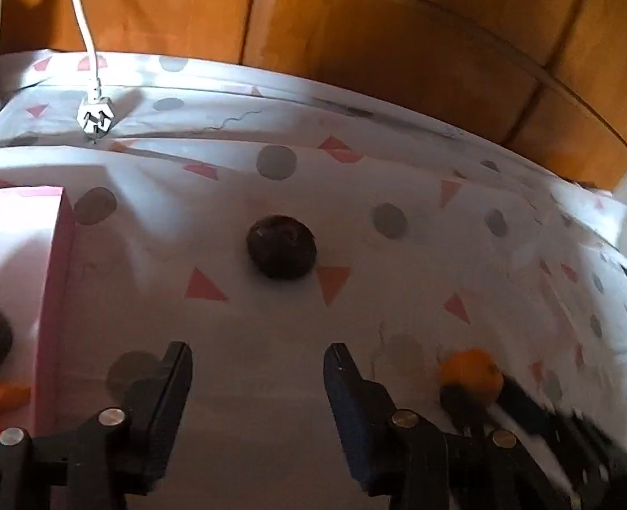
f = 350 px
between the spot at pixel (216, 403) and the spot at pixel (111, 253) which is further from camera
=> spot at pixel (111, 253)
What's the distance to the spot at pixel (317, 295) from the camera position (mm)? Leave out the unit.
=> 210
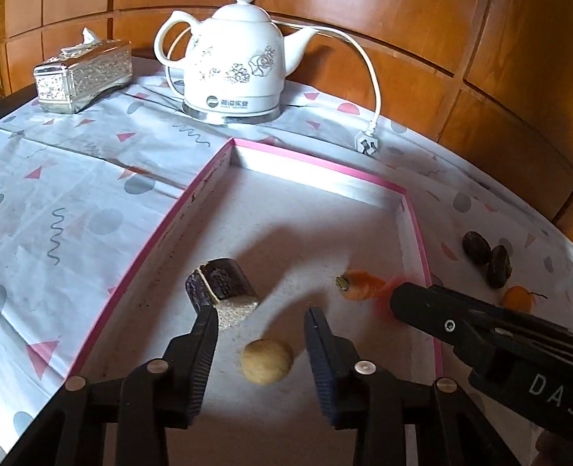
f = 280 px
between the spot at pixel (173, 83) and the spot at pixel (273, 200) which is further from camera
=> spot at pixel (173, 83)
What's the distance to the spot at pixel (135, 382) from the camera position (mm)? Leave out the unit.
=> 64
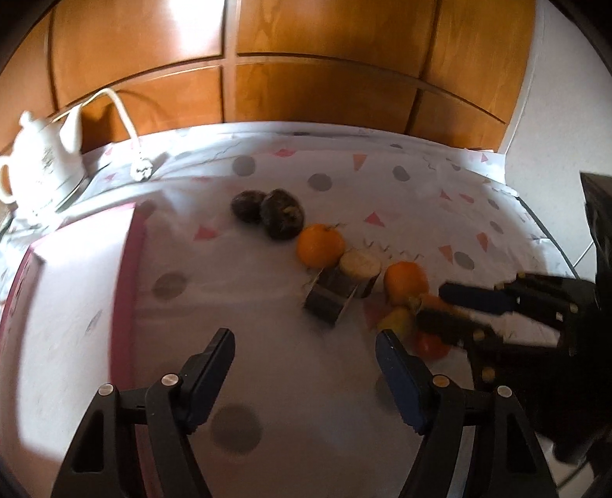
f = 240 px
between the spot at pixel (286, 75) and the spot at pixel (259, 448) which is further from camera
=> spot at pixel (286, 75)
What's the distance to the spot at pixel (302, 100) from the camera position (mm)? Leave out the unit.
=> 385
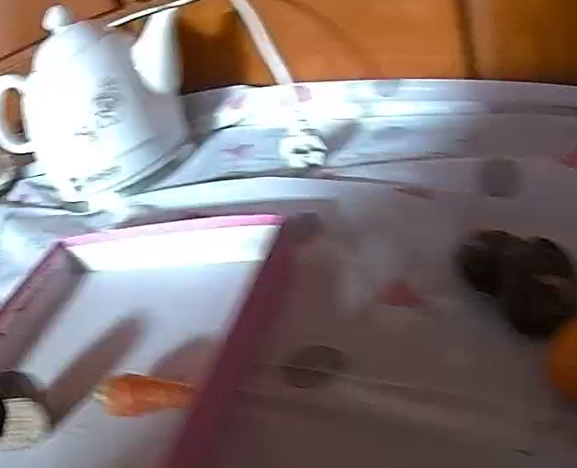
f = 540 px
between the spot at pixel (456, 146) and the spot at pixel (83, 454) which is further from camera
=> spot at pixel (456, 146)
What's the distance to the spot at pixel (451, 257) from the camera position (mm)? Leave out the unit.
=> 293
